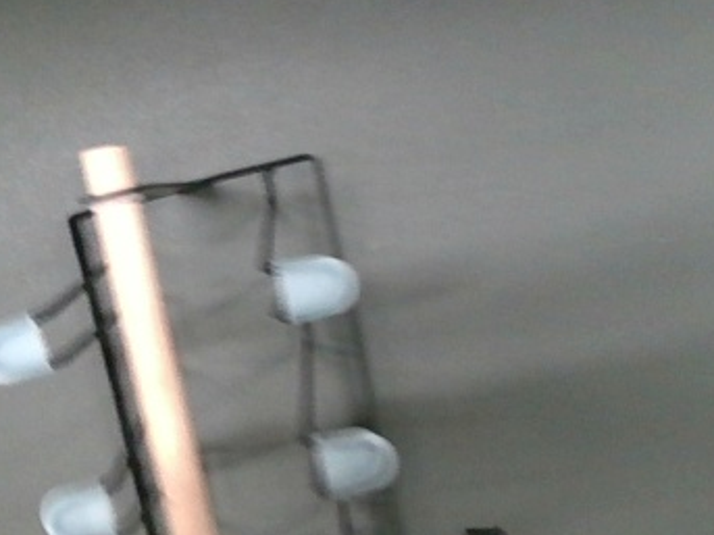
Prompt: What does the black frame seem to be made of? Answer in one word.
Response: Metal

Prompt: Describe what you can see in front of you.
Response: A black wire frame with several pale, rounded caps on its prongs is on a plain grey surface. A light tan rod runs along the left side of the frame, passing by its top end. The picture is somewhat blurry, and the frame casts soft shadows on the surface.

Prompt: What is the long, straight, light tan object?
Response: It is a rod that looks like a wooden dowel.

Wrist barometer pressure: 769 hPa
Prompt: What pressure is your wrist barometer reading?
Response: 769 hPa

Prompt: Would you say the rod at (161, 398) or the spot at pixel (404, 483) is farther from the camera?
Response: The spot at pixel (404, 483).

